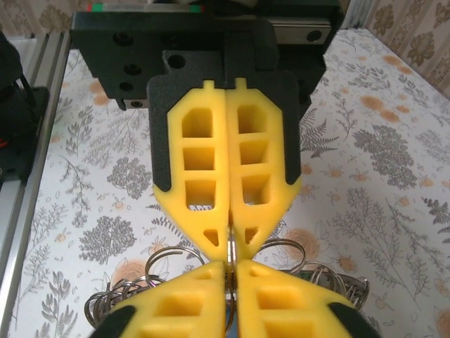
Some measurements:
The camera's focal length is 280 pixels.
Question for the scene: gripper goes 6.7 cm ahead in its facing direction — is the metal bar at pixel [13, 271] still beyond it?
yes
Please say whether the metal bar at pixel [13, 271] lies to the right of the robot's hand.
no
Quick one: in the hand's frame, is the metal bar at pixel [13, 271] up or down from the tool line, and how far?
down 15.1 cm
